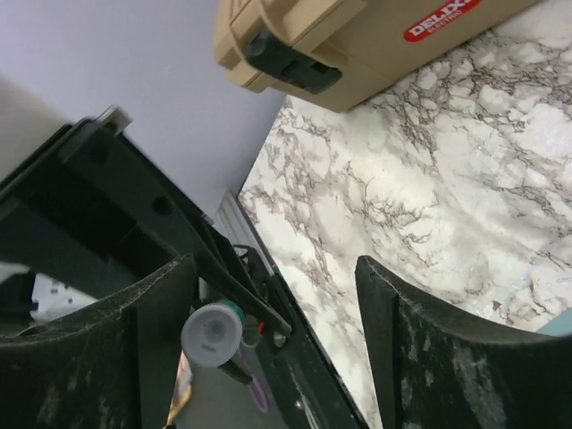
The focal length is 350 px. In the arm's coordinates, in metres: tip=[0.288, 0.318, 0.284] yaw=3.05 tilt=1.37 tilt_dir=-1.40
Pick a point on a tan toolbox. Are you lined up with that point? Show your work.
Tan toolbox: at (331, 53)
Where the gripper would land, going straight down: (520, 306)
Offset right in the picture: about -0.077 m
Offset up in the picture: about 0.265 m
Picture right, in the arm's axes = (cos(yaw), sin(yaw)) = (cos(3.05), sin(3.05)) = (-0.996, 0.091)
Picture up, in the arm's axes = (-sin(yaw), cos(yaw)) = (-0.091, -0.996)
Move = offset right * picture right + offset up * picture up = -0.077 * (-0.996, 0.091) + 0.265 * (-0.091, -0.996) = (0.053, -0.271) m
New position = tip + move = (0.288, 0.318) + (0.053, -0.271) = (0.341, 0.047) m
Length of the move = sqrt(0.053^2 + (-0.271)^2) = 0.276 m
Lined up (within 0.02 m)? 0.276 >= 0.02, so no
